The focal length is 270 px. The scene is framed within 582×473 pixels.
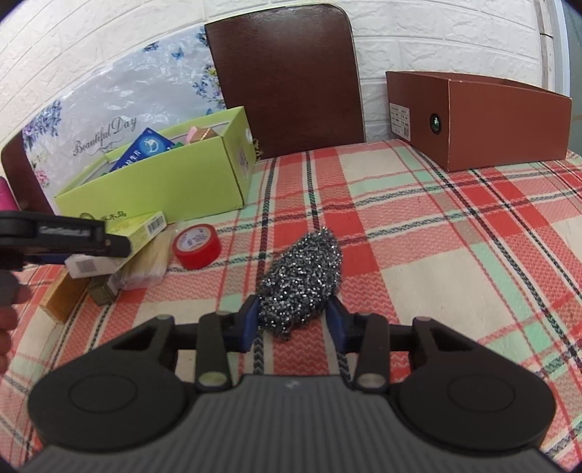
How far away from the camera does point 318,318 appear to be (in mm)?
174

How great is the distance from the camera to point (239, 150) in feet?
1.014

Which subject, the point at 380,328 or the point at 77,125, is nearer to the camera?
the point at 380,328

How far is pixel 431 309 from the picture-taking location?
15.8 centimetres

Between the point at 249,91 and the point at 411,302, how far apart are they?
362 mm

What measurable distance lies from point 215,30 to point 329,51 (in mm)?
175

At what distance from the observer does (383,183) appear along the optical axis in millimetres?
284

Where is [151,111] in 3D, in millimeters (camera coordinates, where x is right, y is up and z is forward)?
(-231, 204, 369)

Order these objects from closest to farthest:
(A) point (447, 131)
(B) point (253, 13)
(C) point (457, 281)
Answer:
(C) point (457, 281), (A) point (447, 131), (B) point (253, 13)

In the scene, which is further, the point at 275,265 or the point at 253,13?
the point at 253,13

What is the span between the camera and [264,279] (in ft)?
0.491

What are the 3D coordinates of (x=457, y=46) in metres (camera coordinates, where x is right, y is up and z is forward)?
(0.300, 0.343, 0.329)

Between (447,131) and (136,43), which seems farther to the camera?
(136,43)

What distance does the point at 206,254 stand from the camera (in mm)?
239

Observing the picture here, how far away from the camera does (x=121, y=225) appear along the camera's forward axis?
0.945 feet

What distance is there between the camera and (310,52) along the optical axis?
33.5cm

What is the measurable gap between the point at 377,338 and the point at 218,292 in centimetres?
15.9

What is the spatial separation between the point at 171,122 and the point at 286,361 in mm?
397

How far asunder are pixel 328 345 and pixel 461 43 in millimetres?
537

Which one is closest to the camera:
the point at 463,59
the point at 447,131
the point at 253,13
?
the point at 447,131

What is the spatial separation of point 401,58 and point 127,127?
0.480 meters

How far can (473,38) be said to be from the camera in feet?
1.030

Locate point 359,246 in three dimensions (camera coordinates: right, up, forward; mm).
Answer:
(57, -9, 220)
